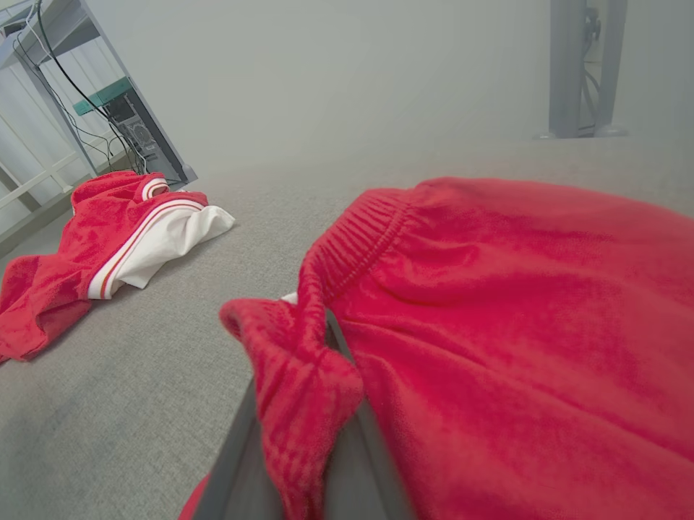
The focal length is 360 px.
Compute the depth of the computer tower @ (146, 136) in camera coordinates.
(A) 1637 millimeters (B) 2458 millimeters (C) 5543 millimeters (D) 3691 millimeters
A
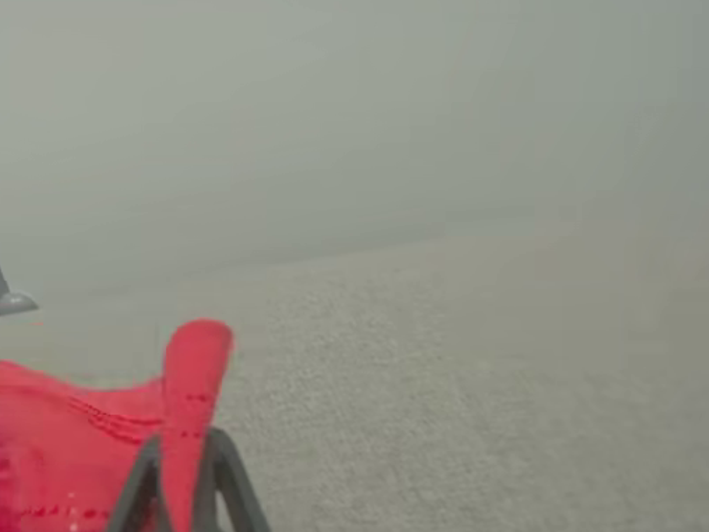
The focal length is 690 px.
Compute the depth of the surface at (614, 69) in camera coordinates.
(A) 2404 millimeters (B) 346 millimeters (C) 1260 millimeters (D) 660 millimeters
D
